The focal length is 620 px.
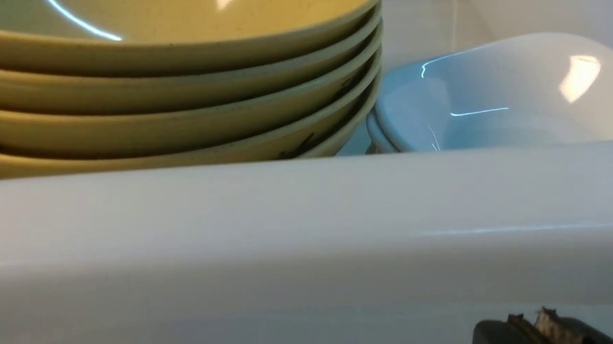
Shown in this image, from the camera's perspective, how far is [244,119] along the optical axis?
0.204m

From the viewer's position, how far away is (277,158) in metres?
0.223

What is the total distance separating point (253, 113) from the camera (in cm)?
20.4

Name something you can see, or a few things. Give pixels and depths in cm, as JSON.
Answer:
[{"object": "bowls", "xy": [119, 76], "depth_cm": 18.6}]

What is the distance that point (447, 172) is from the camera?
12.4 cm

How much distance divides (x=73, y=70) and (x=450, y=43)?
0.382 meters

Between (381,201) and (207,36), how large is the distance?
0.725 ft

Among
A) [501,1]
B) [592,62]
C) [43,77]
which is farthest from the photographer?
[501,1]

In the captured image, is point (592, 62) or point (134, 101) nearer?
point (134, 101)

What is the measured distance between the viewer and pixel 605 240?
0.377 feet

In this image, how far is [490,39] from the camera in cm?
50.8

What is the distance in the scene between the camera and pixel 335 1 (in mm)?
285

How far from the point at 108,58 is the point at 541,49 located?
22.7 cm

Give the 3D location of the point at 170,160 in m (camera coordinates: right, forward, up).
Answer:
(-0.044, 0.200, 0.004)

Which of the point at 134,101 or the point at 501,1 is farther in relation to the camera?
the point at 501,1

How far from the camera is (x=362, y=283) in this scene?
11.8cm

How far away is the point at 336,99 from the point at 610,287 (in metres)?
0.128

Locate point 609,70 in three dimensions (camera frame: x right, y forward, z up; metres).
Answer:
(0.142, 0.304, 0.047)
